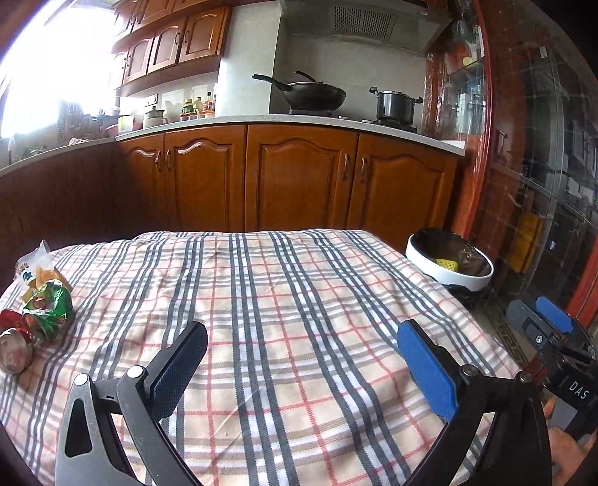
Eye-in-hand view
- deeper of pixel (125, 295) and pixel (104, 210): Pixel (104, 210)
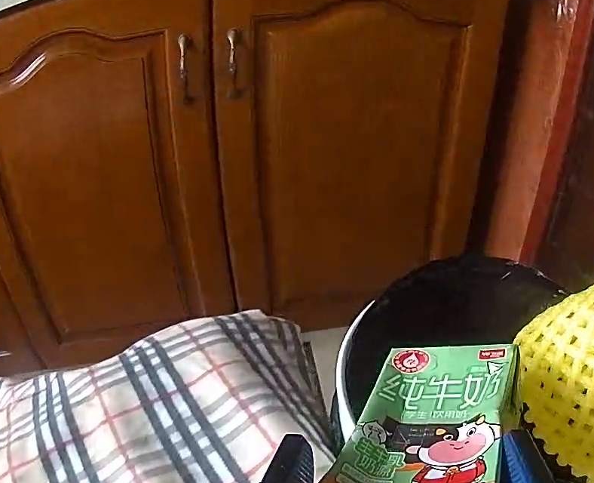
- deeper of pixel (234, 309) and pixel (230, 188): Pixel (234, 309)
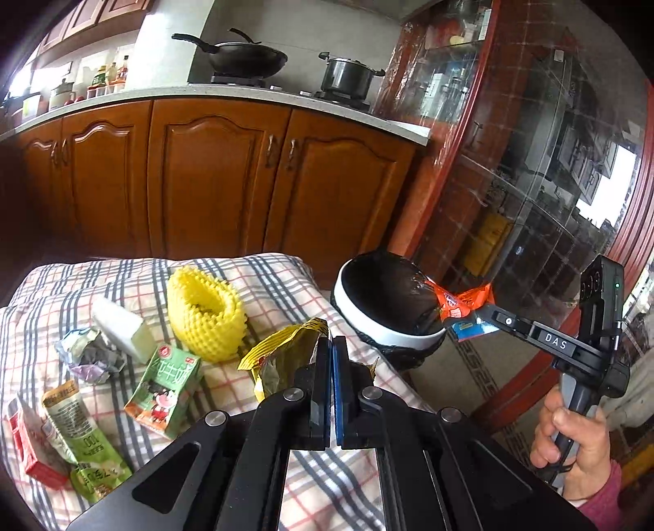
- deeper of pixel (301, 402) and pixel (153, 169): Pixel (153, 169)
